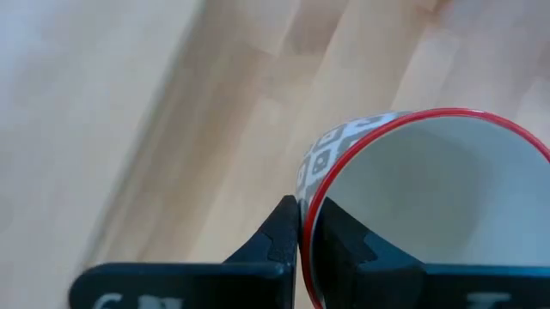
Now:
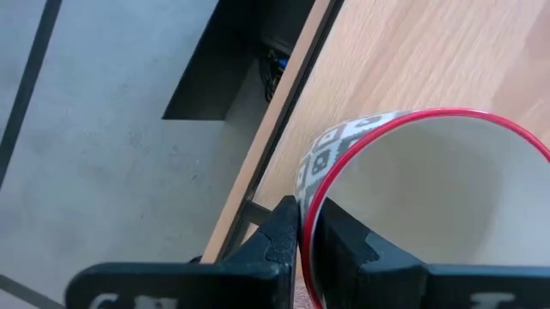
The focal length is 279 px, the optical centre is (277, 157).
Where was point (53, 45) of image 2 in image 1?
out of view
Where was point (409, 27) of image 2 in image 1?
[127, 57]
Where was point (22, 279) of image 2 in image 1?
out of view
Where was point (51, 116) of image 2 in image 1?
out of view
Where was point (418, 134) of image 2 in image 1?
moved
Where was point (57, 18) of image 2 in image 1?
out of view
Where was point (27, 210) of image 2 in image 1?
out of view
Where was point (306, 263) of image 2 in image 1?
on the gripper
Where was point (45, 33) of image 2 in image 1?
out of view
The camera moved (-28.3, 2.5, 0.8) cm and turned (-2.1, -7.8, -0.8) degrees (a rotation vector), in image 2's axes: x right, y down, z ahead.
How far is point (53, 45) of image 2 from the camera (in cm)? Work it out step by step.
Match in image 1: out of view, so can't triangulate
Depth by eye ≈ 122.3 cm
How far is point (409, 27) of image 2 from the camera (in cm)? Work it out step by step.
Match in image 1: (127, 57)
Lens distortion: small
Without the rotation = (127, 57) rotated by (2.1, 7.8, 0.8) degrees = (173, 50)
Disparity in x = 173 − 409 = -236 px
Pixels from centre = 173 − 277 = -104 px
Depth = (focal length × move right − pixels from centre × move ahead) / disparity = (279 × (-28.3) − (-104) × 0.8) / (-236) = (-7895.7 − (-83.2)) / (-236) = -7812.5 / (-236) = 33.1 cm
